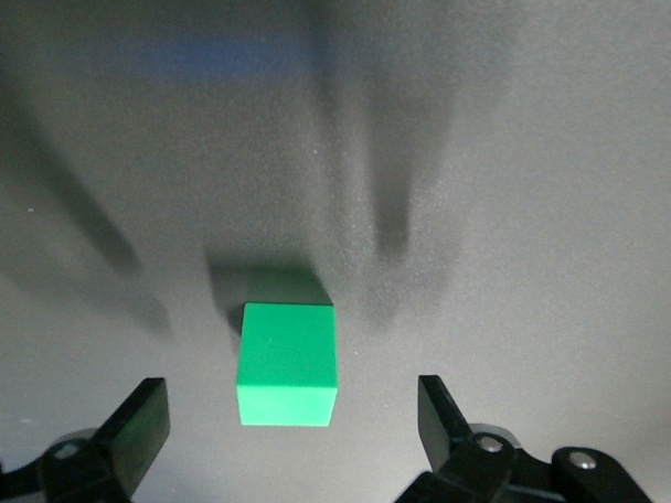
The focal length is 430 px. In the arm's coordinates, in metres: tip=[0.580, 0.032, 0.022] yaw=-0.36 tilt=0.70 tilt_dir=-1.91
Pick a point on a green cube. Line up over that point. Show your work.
Green cube: at (287, 375)
Spot straight below the gripper: (294, 404)
Offset right in the picture ≈ -0.001 m
Offset up in the picture ≈ 0.024 m
Picture right, in the arm's axes = (cos(yaw), sin(yaw)) = (cos(-0.36), sin(-0.36)) = (0.936, -0.352)
Picture up, in the arm's axes = (-sin(yaw), cos(yaw)) = (0.352, 0.936)
Move = offset right · picture right + offset up · picture up = -0.001 · (0.936, -0.352) + 0.024 · (0.352, 0.936) = (0.008, 0.023) m
New position = tip + move = (0.580, 0.032) + (0.008, 0.023) = (0.588, 0.055) m
Distance to move = √(0.008² + 0.023²) = 0.024 m
Lined up already (within 0.02 m)? 0.024 ≥ 0.02, so no
